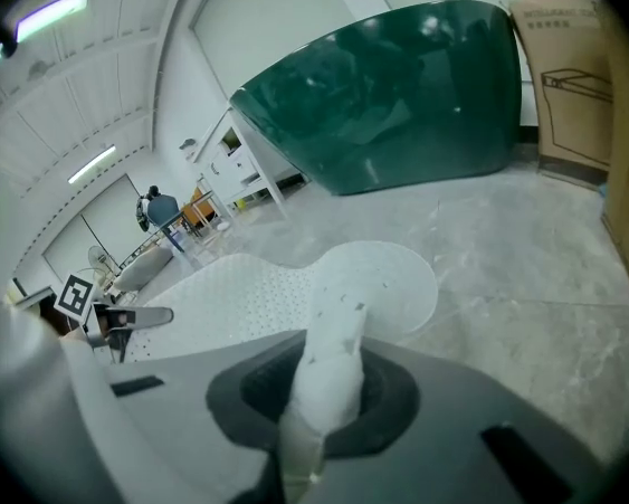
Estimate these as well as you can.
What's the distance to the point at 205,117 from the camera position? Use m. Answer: 1.59
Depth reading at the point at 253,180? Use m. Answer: 1.25
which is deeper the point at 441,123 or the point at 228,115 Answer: point at 228,115
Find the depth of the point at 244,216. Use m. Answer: 1.52
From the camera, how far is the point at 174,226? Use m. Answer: 2.81
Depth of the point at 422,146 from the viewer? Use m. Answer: 0.41
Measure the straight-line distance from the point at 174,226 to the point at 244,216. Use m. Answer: 2.48
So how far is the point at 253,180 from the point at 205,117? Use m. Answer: 1.48
